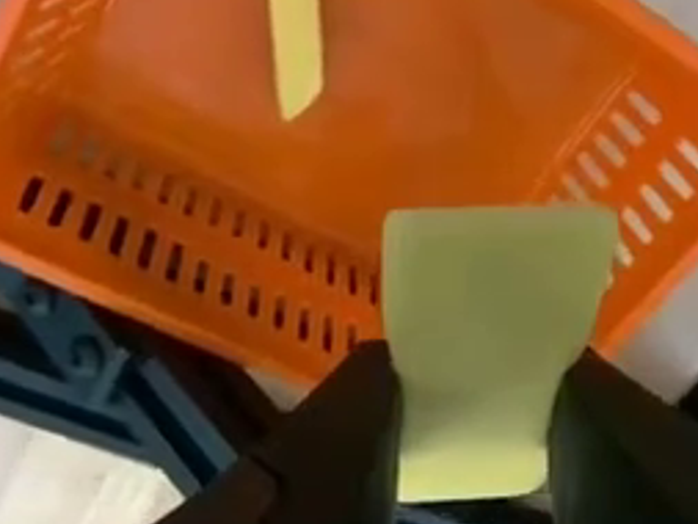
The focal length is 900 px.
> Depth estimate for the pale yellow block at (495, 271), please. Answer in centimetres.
9.4 centimetres.
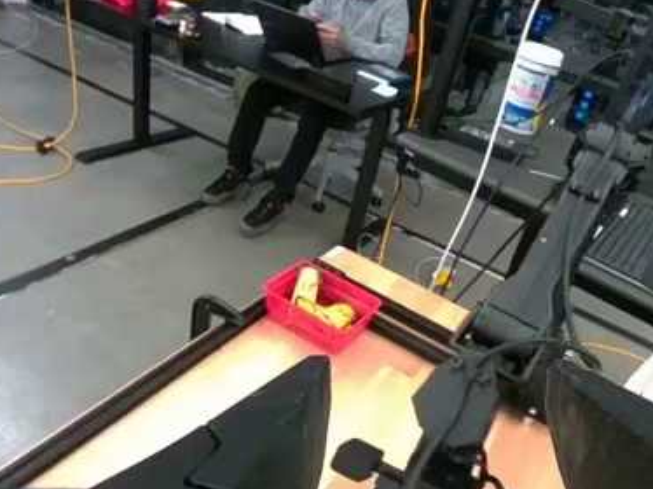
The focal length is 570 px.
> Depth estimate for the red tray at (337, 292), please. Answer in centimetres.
90.3 centimetres.
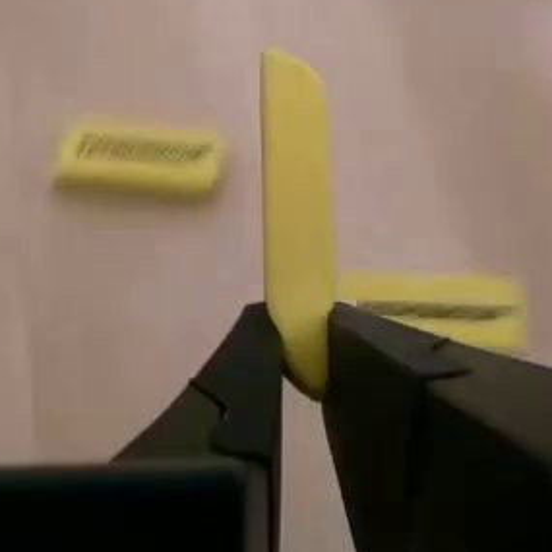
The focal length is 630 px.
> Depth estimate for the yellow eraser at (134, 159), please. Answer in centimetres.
20.0 centimetres.
